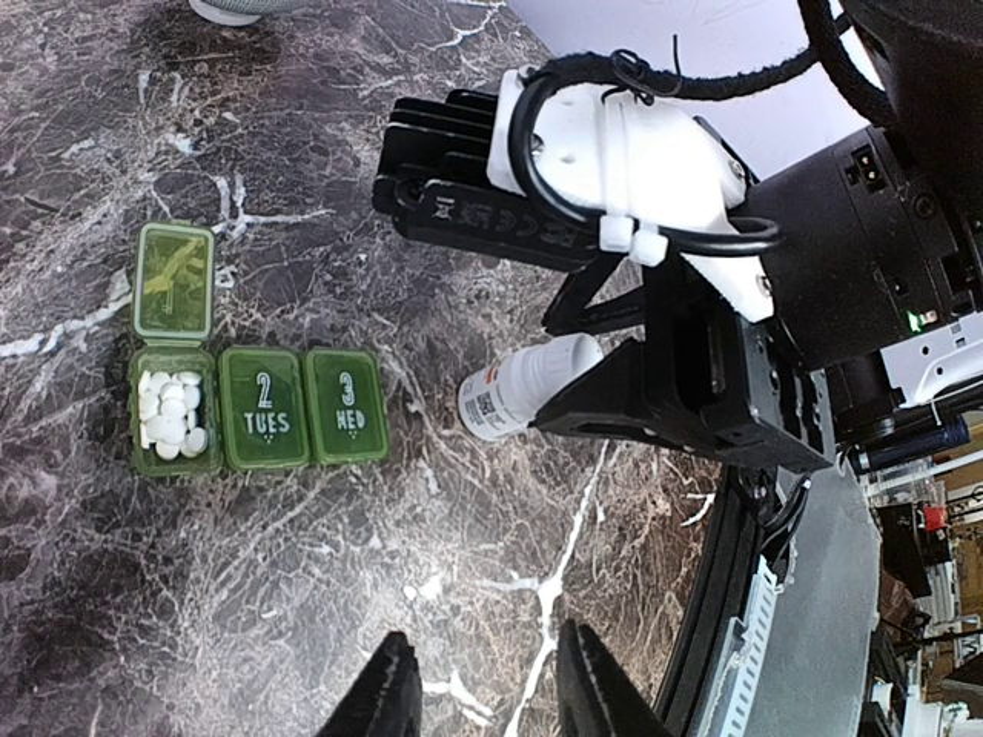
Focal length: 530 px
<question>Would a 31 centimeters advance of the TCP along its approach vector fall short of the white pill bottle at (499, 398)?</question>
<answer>No</answer>
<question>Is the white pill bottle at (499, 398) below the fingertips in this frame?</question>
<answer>No</answer>
